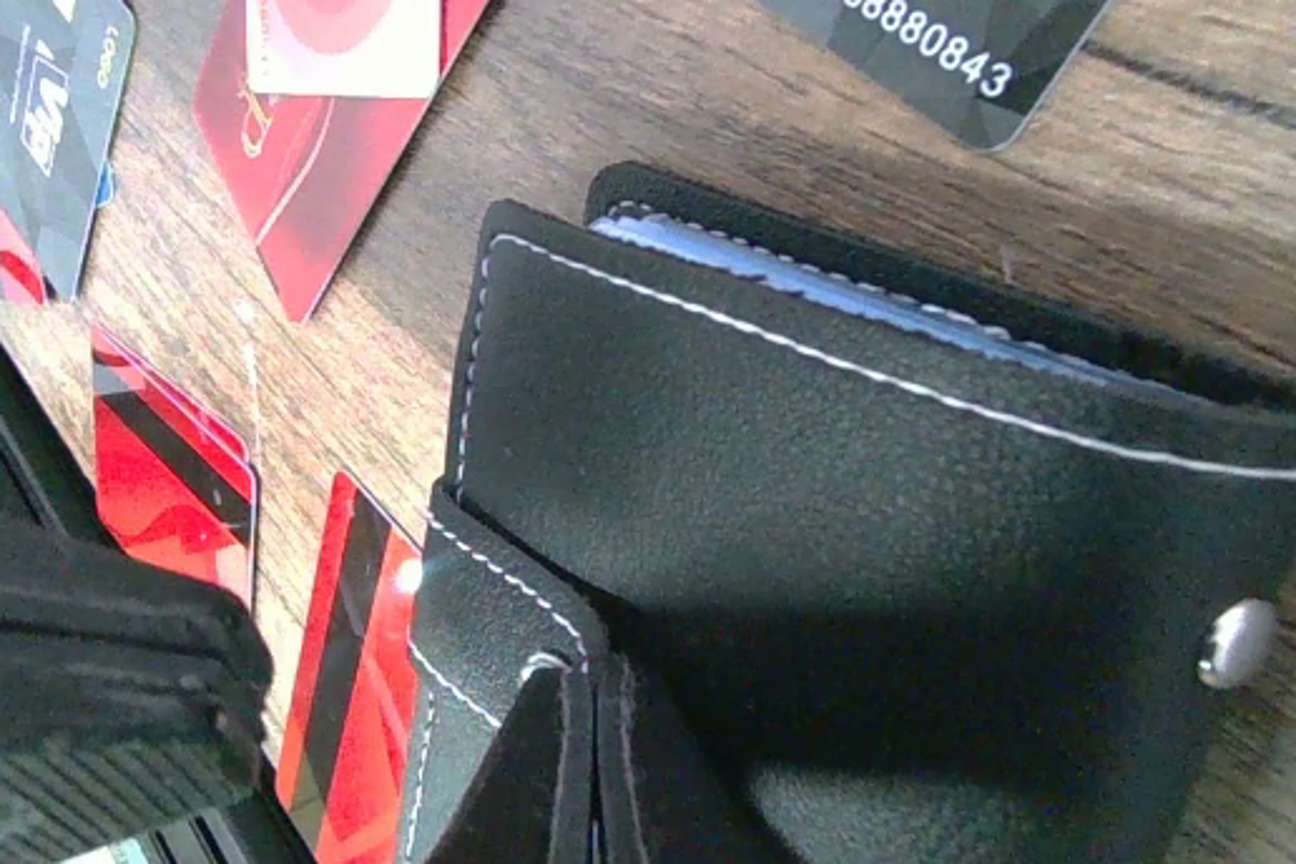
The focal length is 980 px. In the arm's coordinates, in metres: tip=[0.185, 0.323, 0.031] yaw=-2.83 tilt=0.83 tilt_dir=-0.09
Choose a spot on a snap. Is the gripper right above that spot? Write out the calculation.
Snap: pixel (1236, 641)
Where the gripper would land: (729, 661)
Offset right in the picture ≈ 0.049 m
Offset up in the picture ≈ 0.020 m
Picture right, in the arm's axes = (cos(yaw), sin(yaw)) = (cos(-2.83), sin(-2.83)) = (-0.952, -0.307)
Picture up, in the arm's axes = (-sin(yaw), cos(yaw)) = (0.307, -0.952)
Move = offset right · picture right + offset up · picture up = 0.049 · (-0.952, -0.307) + 0.020 · (0.307, -0.952) = (-0.041, -0.034) m
Goal = tip + move = (0.185, 0.323) + (-0.041, -0.034) = (0.144, 0.289) m
Distance to move = √((-0.041)² + (-0.034)²) = 0.053 m
Lined up (within 0.02 m)? 0.053 ≥ 0.02, so no
